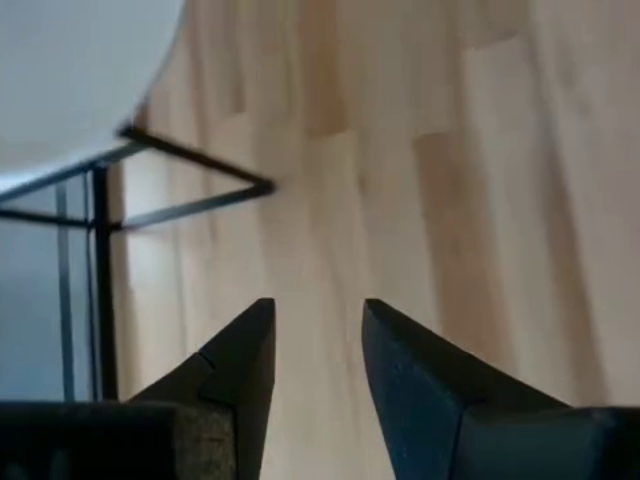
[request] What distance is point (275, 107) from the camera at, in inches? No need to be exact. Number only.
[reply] 15
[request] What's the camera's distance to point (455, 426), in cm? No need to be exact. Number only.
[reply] 6
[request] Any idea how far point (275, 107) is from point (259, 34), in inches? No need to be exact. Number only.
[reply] 3
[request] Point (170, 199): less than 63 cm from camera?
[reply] yes
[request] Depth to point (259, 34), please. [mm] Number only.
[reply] 383
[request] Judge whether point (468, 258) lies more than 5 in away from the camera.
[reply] yes
